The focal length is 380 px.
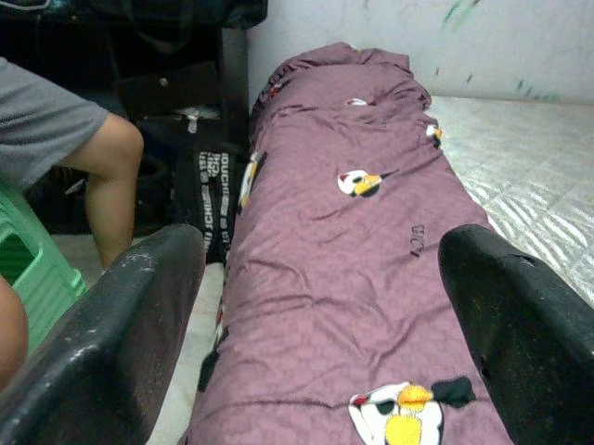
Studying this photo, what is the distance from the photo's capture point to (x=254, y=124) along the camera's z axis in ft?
4.053

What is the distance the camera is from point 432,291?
530 millimetres

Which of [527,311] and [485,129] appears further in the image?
[485,129]

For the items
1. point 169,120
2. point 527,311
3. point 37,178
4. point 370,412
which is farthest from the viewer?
point 169,120

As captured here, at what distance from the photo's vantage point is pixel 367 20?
1.221 metres

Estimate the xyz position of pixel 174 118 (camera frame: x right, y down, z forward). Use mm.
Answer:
(-352, -291, 1059)

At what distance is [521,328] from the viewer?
66 mm

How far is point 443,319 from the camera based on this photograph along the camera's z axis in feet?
1.612

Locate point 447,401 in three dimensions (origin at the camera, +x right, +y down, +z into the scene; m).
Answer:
(0.158, 0.192, 0.395)

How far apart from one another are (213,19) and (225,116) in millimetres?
260

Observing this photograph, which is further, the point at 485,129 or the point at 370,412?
the point at 485,129

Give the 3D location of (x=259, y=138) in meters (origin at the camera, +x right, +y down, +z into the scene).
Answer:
(-0.103, -0.217, 0.988)

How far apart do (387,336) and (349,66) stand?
972 millimetres

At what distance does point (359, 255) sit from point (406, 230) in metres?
0.110

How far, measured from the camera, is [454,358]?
1.453 ft

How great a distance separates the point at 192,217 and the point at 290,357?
73.9 cm

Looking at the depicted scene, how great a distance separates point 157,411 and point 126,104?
110.8 cm

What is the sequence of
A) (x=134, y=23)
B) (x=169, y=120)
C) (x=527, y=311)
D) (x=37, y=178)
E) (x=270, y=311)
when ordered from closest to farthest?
(x=527, y=311) → (x=270, y=311) → (x=37, y=178) → (x=134, y=23) → (x=169, y=120)

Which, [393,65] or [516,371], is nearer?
[516,371]

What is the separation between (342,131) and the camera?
94.0 cm

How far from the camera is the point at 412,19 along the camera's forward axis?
1.215m

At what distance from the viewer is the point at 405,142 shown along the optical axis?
907 millimetres

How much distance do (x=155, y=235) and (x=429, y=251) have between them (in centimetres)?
56.8
